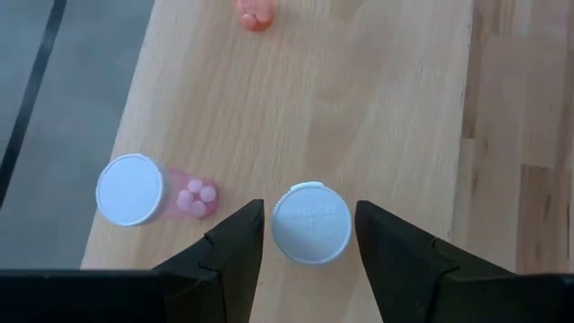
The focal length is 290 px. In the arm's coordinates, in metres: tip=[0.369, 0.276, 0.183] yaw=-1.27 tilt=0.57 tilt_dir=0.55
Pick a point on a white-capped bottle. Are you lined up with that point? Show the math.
White-capped bottle: at (312, 222)
Where the gripper would land: (315, 214)
Gap right in the picture: about 0.000 m
Gap up in the picture: about -0.003 m
Picture right, in the arm's axes = (cos(yaw), sin(yaw)) = (cos(-1.27), sin(-1.27)) = (0.296, -0.955)
Picture up, in the arm's axes = (-sin(yaw), cos(yaw)) = (0.955, 0.296)
Move = gap right * picture right + gap up * picture up = 0.000 * (0.296, -0.955) + (-0.003) * (0.955, 0.296) = (-0.003, -0.001) m
New position = tip + move = (0.369, 0.276) + (-0.003, -0.001) = (0.366, 0.275) m
Length of the move = sqrt((-0.003)^2 + (-0.001)^2) = 0.003 m
Lined up (within 0.02 m)? 0.003 < 0.02, so yes
